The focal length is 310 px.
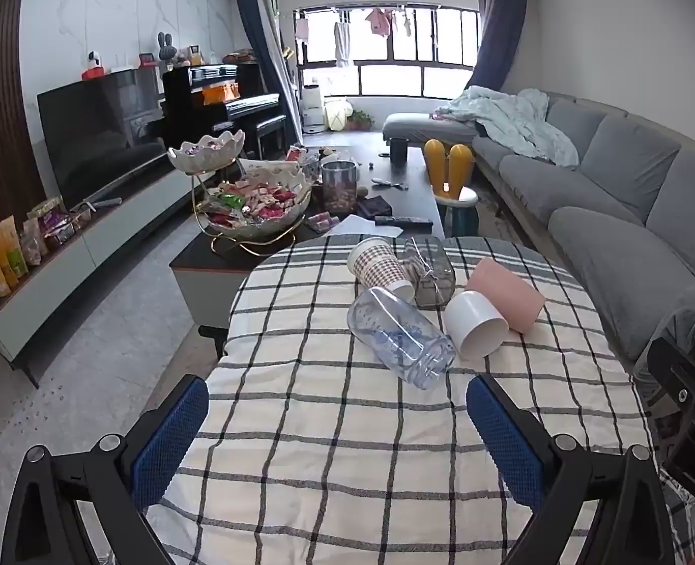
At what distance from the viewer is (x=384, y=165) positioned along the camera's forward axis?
1.315 meters

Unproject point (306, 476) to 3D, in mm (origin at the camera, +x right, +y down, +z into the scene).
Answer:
(-37, 180, 249)

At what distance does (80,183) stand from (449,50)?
463.6 cm

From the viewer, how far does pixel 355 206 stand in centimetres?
88.9

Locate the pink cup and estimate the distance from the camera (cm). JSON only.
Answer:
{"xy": [509, 294], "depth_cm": 36.8}

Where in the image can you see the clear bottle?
[400, 337]

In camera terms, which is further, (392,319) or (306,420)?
(392,319)

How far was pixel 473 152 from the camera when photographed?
212.5 centimetres

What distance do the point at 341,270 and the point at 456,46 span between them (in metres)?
4.683

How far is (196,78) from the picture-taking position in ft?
6.069

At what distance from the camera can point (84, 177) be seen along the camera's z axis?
3.998ft

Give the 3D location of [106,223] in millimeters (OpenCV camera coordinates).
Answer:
(-1204, -303, 1204)

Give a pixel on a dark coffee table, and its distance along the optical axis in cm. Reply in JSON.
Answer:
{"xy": [412, 182], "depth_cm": 112.3}

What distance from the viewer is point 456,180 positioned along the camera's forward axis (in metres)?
1.307

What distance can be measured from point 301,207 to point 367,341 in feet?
1.520

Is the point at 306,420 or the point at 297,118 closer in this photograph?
the point at 306,420

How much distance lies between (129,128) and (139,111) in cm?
16.0

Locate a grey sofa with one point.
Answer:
(621, 187)

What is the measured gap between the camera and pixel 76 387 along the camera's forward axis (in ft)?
2.701

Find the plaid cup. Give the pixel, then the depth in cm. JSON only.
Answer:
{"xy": [382, 269], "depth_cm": 41.6}

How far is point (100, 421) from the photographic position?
0.734 m

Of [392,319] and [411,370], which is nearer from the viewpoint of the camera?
[411,370]

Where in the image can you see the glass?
(433, 271)
